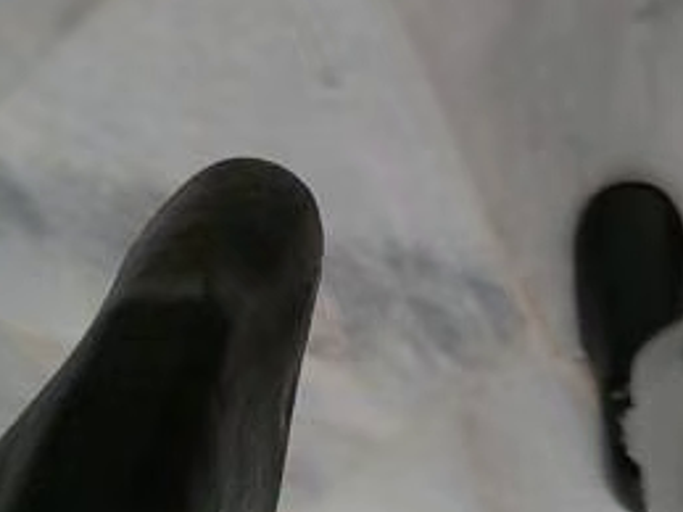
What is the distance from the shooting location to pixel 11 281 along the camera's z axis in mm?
707

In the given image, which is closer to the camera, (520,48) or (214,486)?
(214,486)

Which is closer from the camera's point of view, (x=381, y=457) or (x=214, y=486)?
(x=214, y=486)

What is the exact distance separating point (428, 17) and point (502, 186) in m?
0.110

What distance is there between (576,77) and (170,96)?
0.247m

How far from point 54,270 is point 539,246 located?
12.03 inches

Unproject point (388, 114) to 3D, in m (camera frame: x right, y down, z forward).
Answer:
(0.029, -0.086, 0.639)

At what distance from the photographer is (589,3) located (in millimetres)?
608

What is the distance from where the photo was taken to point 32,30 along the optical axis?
680 mm

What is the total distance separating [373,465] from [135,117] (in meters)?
0.259

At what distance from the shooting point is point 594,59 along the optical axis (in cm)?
61.1

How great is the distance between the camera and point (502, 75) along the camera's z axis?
0.623 metres

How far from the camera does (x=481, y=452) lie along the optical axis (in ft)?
2.133

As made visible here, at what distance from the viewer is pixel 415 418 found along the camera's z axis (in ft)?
2.153

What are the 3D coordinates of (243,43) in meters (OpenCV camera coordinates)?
(-0.058, -0.130, 0.652)

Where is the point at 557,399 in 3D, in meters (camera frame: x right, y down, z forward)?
(0.130, 0.085, 0.637)

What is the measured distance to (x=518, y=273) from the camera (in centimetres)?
63.3

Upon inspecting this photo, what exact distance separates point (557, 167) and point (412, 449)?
193 mm

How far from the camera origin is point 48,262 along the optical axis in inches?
27.53

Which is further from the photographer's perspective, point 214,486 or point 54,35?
point 54,35

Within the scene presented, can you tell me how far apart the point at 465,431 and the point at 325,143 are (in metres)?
0.193
